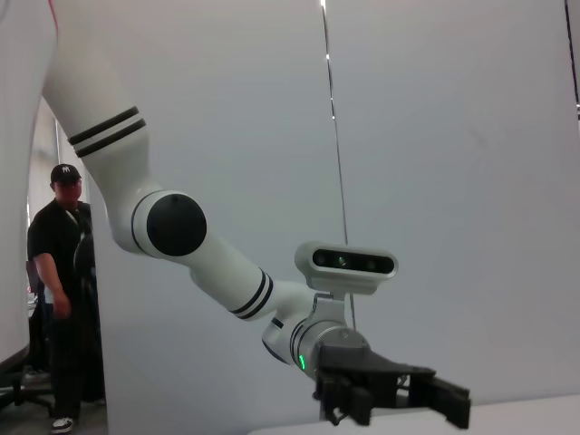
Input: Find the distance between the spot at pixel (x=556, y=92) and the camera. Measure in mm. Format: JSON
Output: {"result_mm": 893}
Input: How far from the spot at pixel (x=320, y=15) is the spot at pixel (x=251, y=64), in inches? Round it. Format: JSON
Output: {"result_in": 5}
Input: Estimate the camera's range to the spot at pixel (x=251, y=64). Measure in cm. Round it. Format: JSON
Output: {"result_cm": 91}
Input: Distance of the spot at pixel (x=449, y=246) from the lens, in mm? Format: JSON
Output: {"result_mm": 900}
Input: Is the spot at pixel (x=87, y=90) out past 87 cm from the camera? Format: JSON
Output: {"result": false}
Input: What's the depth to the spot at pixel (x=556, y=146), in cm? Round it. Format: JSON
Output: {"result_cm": 89}
